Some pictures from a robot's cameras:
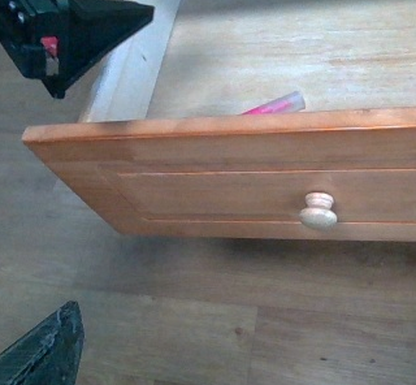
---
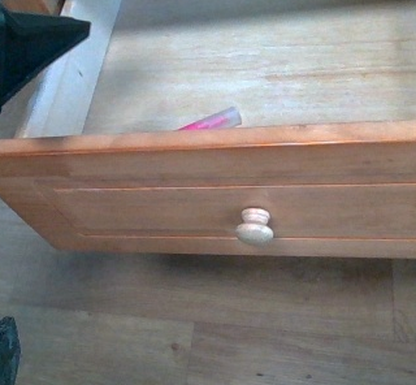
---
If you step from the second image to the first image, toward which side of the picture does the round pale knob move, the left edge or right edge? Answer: Right edge
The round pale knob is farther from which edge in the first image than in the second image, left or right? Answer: Left
